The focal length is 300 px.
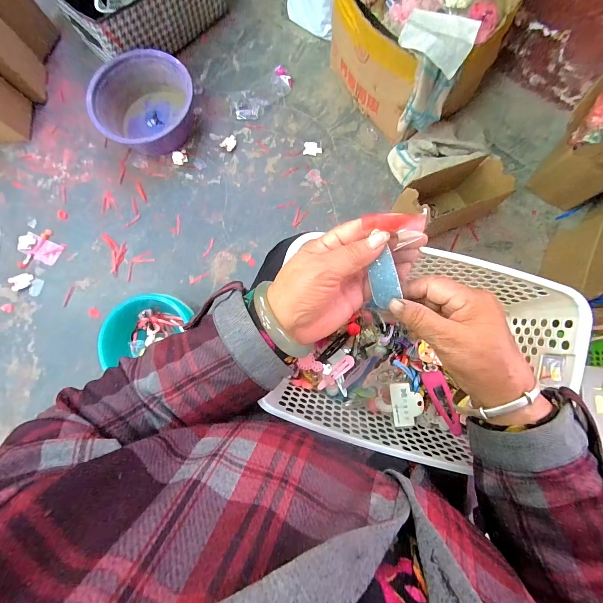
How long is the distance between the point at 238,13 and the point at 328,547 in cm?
141.2

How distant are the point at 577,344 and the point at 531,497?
150 millimetres

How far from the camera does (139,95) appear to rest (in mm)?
901

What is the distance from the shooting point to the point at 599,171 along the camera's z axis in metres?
0.701

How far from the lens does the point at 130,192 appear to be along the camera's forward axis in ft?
2.881

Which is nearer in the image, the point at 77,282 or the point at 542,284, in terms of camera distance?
the point at 542,284

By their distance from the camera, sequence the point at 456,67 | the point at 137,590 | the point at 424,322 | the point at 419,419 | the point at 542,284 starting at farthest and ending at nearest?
the point at 456,67 → the point at 419,419 → the point at 542,284 → the point at 424,322 → the point at 137,590

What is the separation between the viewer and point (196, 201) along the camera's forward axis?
0.871 metres

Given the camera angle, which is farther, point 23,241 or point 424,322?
point 23,241

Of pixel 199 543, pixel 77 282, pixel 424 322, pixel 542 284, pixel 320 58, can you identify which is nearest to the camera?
pixel 199 543

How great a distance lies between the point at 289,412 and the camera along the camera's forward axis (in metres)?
0.305

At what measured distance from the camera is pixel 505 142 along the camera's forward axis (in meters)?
0.909

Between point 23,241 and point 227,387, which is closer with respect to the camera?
point 227,387

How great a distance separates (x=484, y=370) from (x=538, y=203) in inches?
36.24

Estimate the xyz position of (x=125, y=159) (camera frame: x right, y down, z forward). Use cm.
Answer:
(-52.8, -42.3, 88.6)

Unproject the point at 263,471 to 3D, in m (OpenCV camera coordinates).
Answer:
(-0.025, 0.113, 0.198)

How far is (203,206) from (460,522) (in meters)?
0.885

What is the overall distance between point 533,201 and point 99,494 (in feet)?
3.705

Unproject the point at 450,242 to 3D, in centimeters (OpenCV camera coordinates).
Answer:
(41.8, -16.5, 83.0)

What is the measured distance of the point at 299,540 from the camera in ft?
0.553

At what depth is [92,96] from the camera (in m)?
0.818

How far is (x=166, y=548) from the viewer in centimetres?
14.9

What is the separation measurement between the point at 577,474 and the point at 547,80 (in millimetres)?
1146
